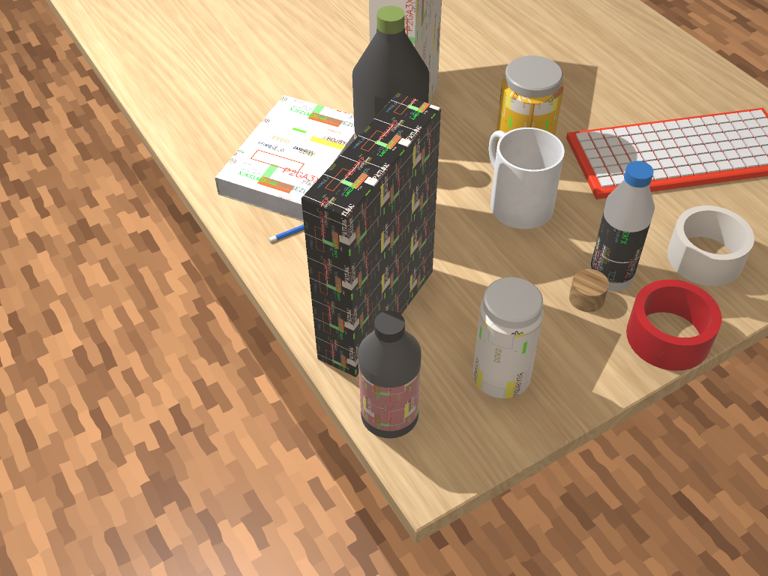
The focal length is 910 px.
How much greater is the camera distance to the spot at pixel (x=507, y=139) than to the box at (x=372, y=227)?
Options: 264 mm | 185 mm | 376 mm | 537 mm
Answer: 264 mm
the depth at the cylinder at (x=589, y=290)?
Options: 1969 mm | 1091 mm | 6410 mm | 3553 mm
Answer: 1091 mm
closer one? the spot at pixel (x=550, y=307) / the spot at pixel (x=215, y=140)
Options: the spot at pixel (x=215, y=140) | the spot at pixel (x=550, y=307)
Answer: the spot at pixel (x=550, y=307)
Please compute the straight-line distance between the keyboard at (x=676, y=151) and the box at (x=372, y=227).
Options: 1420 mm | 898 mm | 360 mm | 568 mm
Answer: 568 mm
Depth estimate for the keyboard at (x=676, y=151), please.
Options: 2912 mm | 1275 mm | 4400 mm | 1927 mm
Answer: 1275 mm
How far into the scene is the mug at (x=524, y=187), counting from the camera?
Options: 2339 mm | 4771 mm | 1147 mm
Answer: 1147 mm
